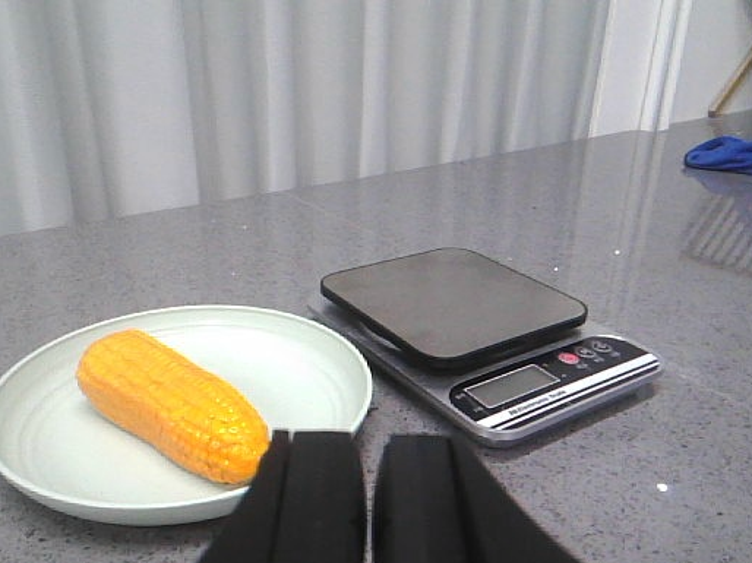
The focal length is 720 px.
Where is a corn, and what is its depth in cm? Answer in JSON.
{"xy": [152, 391], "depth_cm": 35.5}
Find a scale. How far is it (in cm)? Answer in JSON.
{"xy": [504, 354], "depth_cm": 42.0}
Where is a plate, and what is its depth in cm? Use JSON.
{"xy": [299, 372], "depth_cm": 42.7}
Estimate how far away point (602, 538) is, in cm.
31.9
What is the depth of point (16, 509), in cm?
33.4
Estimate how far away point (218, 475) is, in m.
0.332
